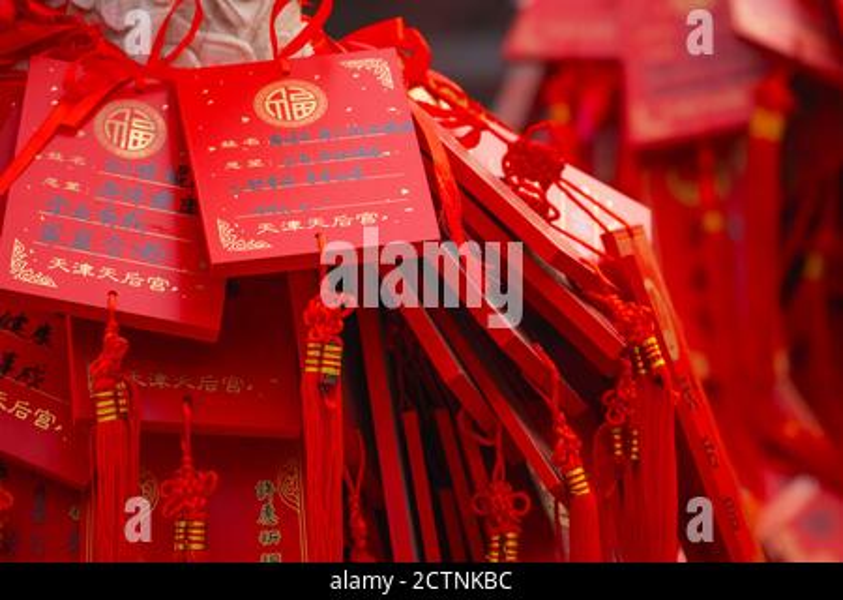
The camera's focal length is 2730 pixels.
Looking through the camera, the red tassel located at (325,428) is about 96.8 cm away.
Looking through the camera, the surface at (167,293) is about 96.9 cm away.
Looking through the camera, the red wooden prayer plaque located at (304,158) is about 100.2 cm away.
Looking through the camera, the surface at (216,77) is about 103.5 cm away.
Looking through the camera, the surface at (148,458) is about 100.8 cm away.
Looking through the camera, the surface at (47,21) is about 106.7 cm away.
